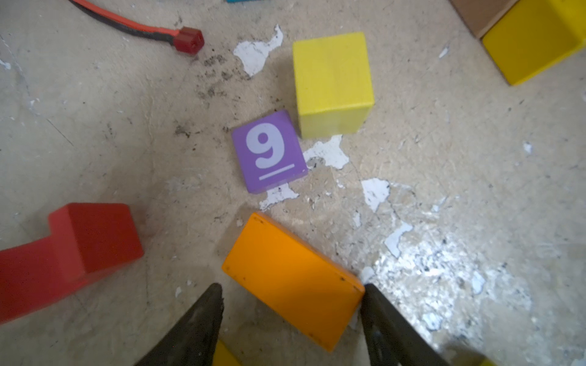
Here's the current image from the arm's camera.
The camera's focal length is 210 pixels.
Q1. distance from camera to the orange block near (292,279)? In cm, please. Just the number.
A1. 8.8

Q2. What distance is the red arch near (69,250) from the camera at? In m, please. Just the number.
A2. 0.083

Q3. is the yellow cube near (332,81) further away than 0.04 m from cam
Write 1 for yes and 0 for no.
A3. 1

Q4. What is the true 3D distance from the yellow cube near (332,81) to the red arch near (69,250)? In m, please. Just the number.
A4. 0.123

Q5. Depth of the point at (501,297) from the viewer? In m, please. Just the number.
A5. 0.093

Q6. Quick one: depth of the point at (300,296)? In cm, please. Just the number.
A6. 8.7

